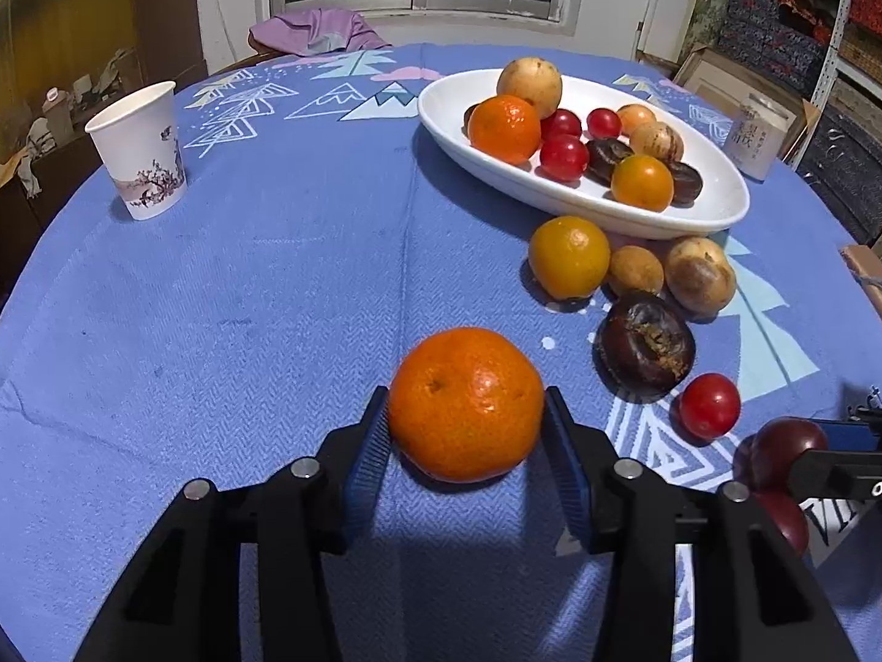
Width of the orange located at (467, 399) greater than 1.8 centimetres? Return JSON. Answer: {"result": true}
From where the camera stands, is the dark brown wrinkled fruit located at (647, 349) or the orange located at (467, 399) closer? Return JSON. Answer: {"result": "orange"}
